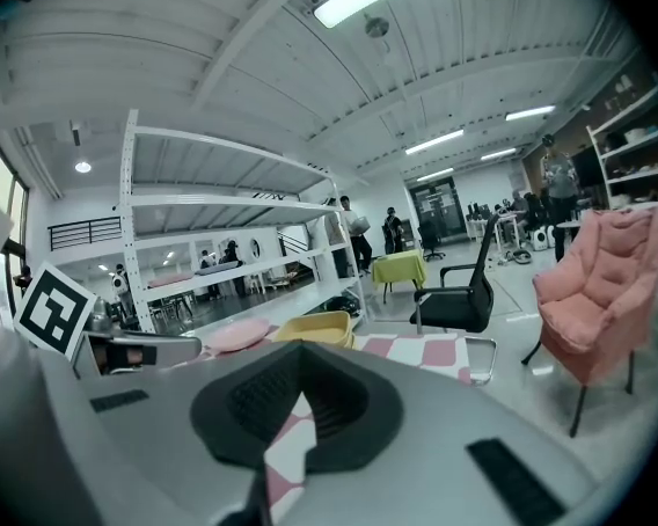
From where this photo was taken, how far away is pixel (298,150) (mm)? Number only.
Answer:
2520
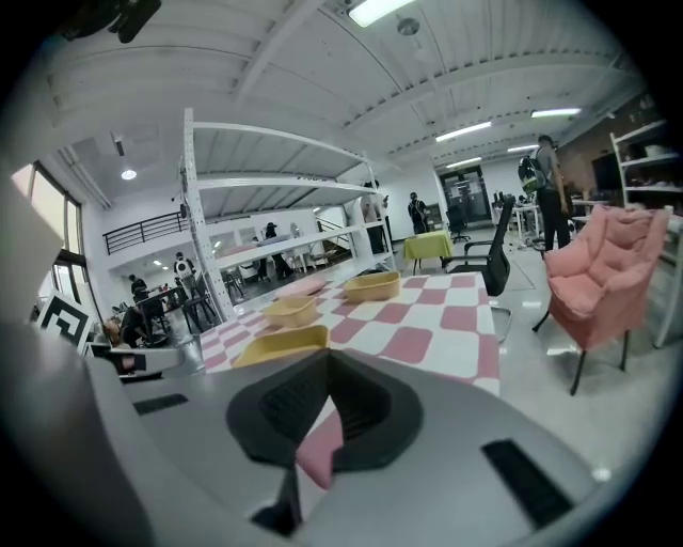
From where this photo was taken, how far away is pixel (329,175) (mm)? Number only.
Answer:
2081
